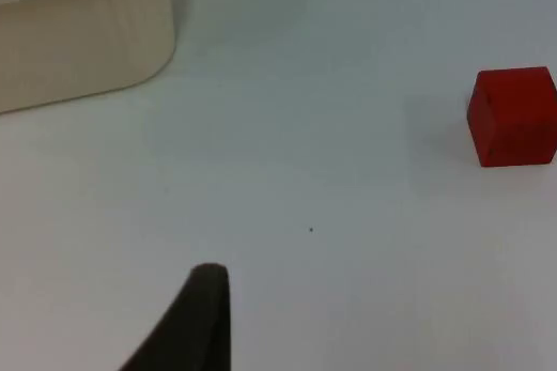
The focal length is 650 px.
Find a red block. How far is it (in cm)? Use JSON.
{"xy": [517, 117], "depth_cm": 44.8}
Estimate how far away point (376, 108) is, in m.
0.526
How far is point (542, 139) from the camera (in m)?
0.459
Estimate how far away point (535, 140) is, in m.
0.460
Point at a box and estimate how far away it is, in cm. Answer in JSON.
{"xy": [45, 46], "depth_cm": 49.5}
